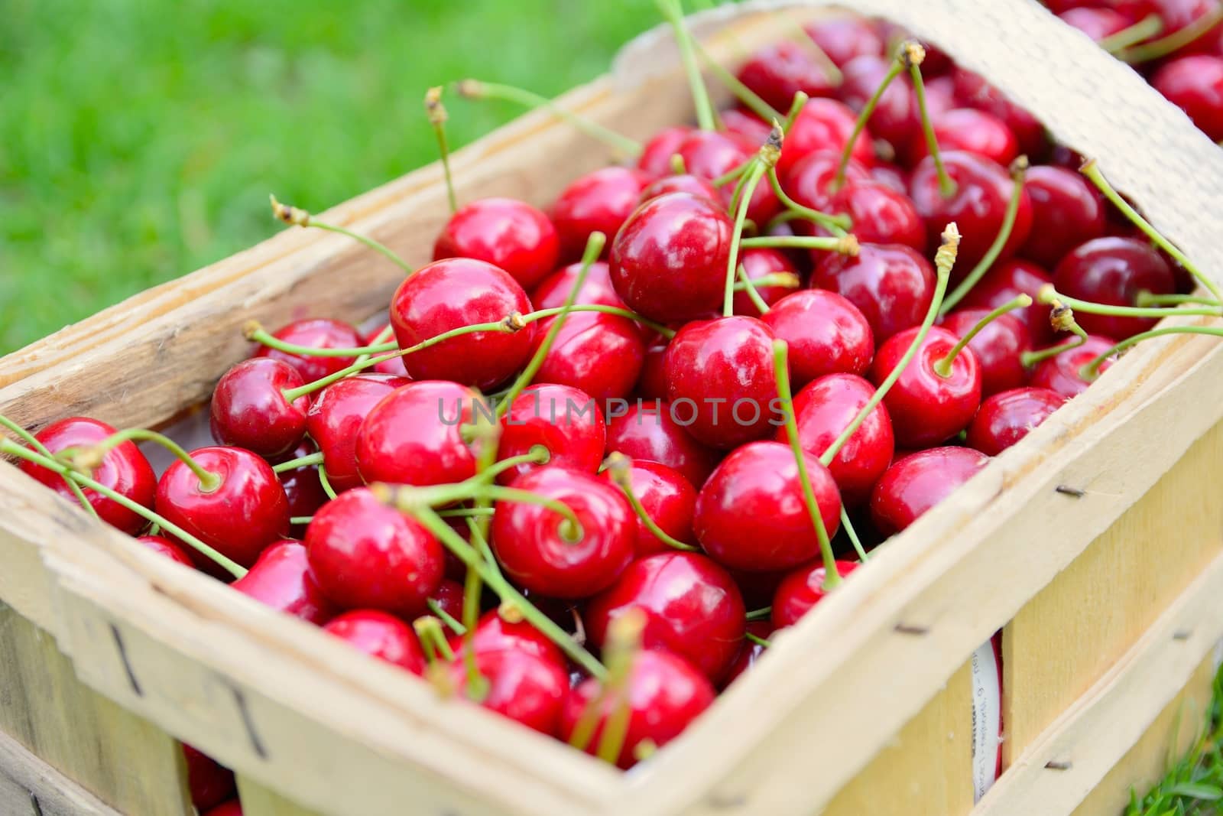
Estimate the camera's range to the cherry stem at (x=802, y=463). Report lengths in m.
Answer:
0.278 meters.
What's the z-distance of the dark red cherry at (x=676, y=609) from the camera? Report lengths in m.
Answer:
0.288 meters.
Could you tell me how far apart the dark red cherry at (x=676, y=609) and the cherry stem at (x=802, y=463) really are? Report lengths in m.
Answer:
0.032 meters.
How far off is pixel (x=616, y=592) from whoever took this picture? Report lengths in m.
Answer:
0.294 meters.
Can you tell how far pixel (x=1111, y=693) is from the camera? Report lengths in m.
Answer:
0.339 meters.
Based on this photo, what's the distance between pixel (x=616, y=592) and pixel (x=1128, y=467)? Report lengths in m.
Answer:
0.097 meters.
